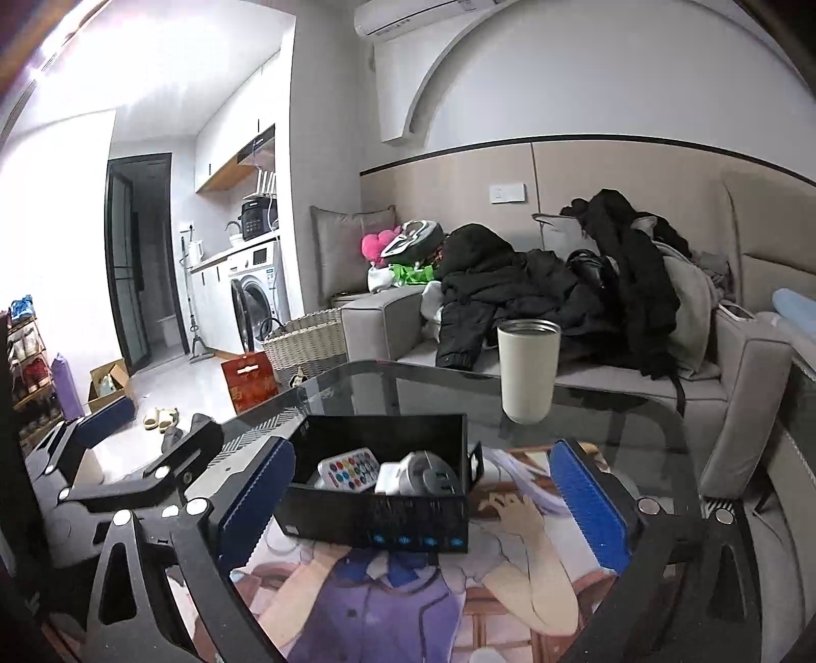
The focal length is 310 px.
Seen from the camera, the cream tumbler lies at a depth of 361 mm.
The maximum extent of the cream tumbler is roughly 146 mm.
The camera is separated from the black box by 213 mm.
